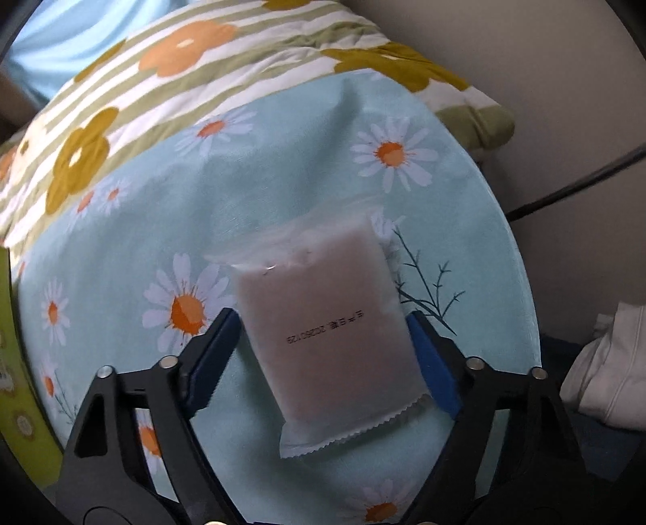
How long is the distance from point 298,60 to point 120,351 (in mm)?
502

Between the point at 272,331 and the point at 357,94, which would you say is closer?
the point at 272,331

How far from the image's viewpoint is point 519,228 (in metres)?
0.48

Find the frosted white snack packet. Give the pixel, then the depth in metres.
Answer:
(330, 337), 0.087 metres

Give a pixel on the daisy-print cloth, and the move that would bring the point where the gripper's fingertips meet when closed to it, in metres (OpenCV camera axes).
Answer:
(282, 190), offset (-0.020, -0.065, -0.004)

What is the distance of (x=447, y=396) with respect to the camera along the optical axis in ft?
0.21

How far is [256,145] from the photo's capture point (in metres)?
0.13

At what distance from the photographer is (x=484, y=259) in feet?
0.34

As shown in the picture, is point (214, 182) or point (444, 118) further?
point (444, 118)

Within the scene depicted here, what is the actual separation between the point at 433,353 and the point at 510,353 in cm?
4.8

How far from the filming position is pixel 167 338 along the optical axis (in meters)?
0.10

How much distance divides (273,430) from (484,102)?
0.47 meters

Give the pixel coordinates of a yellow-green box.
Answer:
[16, 403]

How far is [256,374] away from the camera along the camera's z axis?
4.01 inches

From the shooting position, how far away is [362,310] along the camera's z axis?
89 millimetres

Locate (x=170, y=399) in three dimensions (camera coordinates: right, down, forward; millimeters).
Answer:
(-45, 45, 53)

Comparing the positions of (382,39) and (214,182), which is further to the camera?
(382,39)

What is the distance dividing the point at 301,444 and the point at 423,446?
69mm

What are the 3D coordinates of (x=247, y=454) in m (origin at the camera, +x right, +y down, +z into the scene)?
(-0.038, 0.107, 0.090)

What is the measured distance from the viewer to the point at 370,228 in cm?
9.6
